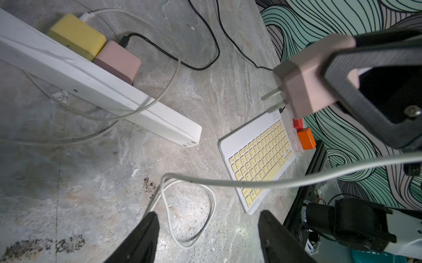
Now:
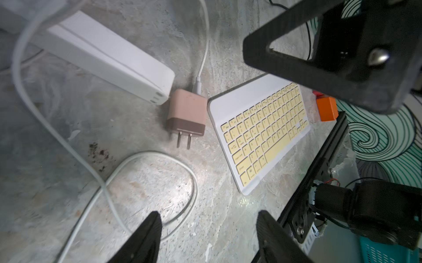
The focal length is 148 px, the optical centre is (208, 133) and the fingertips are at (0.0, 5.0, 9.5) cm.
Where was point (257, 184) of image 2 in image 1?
[258, 205]
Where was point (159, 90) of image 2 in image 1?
[194, 140]
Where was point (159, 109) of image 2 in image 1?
[187, 149]
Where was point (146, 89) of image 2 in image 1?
[185, 139]
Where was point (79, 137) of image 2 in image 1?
[138, 174]
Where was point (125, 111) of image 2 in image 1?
[166, 153]
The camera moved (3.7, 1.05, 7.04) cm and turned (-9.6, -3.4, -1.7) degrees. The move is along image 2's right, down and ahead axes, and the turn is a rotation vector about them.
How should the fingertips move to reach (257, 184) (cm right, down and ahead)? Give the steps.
Same point in image 1: (258, 205)
Lens distortion: small
With the camera's turn undone = (258, 205) rotated by (9.6, 3.4, 1.7) degrees = (263, 179)
Shift in x = 263 - 257 = 6 px, too small to triangulate
Depth ~ 24.6 cm
Right of the camera ~ 8.2 cm
Down from the camera ~ 7.9 cm
From the fingertips = (right, down, depth) - fingertips = (8.2, 7.9, 24.6) - (0.0, 5.0, 9.5) = (8.2, 2.9, 15.1) cm
Would the fingertips close on that exact spot? no
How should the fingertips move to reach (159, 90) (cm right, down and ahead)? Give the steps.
Same point in image 1: (194, 140)
Lens distortion: small
With the camera's turn undone = (194, 140) rotated by (9.6, 3.4, 1.7) degrees = (203, 115)
Shift in x = 203 - 159 = 44 px
Pixels from centre = 203 - 208 = -5 px
Depth = (focal length * move right - pixels from centre * move ahead) / shift = (148 * 3.7 - (-5) * 7.04) / 44 = (547.6 - (-35.2)) / 44 = 582.8 / 44 = 13.2 cm
Right of the camera ~ -4.4 cm
Down from the camera ~ -3.6 cm
From the fingertips = (right, down, depth) - fingertips = (-4.4, -3.6, 13.2) - (0.0, 5.0, 9.5) = (-4.4, -8.6, 3.7) cm
Would the fingertips close on that exact spot? no
